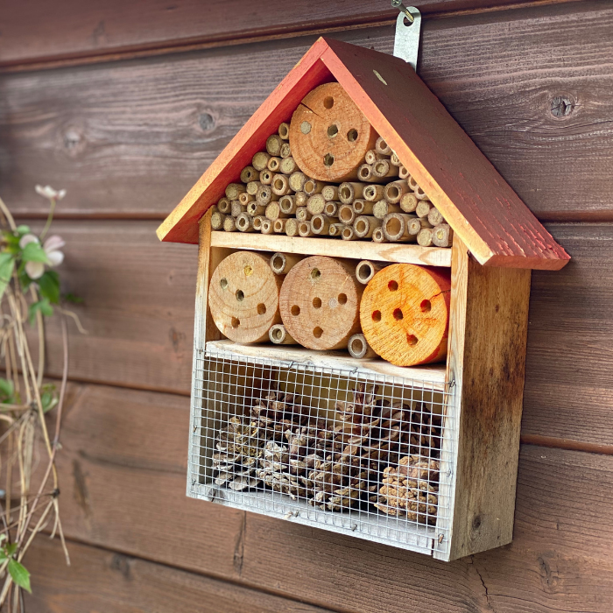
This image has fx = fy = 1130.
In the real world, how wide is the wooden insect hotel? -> 25.3 centimetres.
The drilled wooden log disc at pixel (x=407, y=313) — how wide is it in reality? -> 6.5 centimetres.
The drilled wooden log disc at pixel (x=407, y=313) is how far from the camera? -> 72.2 centimetres.
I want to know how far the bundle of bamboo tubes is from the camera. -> 76.0 centimetres.
